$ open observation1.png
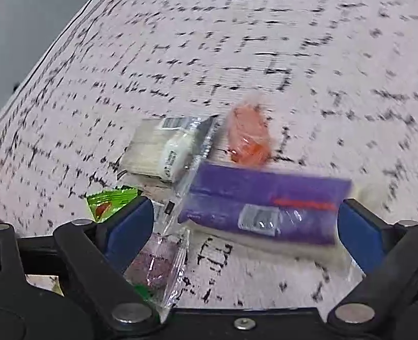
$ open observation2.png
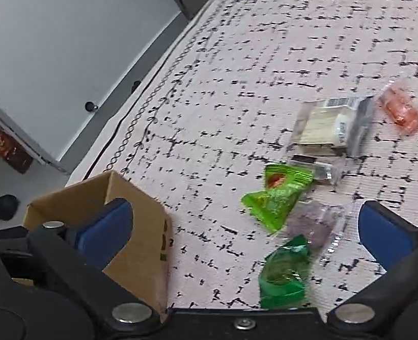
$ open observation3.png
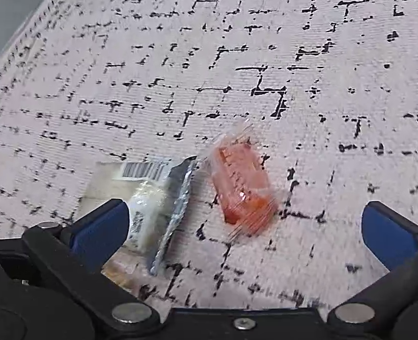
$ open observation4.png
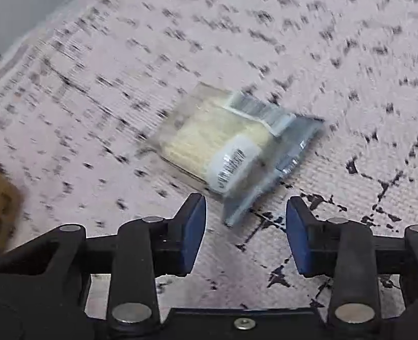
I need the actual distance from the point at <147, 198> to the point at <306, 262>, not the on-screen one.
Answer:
I get 5.3 inches.
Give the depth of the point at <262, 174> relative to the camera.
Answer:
Estimated at 6.4 inches.
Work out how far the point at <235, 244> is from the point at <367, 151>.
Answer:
Straight line: 3.0 inches.
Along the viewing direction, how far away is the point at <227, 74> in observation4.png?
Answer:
Maybe 9.5 inches.
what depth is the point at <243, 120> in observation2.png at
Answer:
It's roughly 17.3 inches from the lens.
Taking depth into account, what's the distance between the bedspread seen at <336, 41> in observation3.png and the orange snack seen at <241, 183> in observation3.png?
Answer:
Best guess: 4.7 inches.
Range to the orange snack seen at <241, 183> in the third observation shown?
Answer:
Depth: 7.3 inches.
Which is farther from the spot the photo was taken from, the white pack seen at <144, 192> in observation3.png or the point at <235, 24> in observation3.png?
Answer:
I think the point at <235, 24> in observation3.png.
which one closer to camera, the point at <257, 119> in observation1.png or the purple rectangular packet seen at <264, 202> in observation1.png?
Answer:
Looks like the purple rectangular packet seen at <264, 202> in observation1.png.
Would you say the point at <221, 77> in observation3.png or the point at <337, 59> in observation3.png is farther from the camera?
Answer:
The more distant is the point at <221, 77> in observation3.png.
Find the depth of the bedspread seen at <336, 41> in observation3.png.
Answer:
Somewhere near 9.0 inches.
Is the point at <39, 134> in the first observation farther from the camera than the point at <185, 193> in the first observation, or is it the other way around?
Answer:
The point at <39, 134> in the first observation is deeper.
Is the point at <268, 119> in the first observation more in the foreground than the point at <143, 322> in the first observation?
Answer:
No
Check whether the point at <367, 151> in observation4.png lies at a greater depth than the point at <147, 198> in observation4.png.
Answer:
No
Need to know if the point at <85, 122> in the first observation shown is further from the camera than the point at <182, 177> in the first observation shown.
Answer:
Yes
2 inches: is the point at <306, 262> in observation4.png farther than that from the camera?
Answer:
Yes
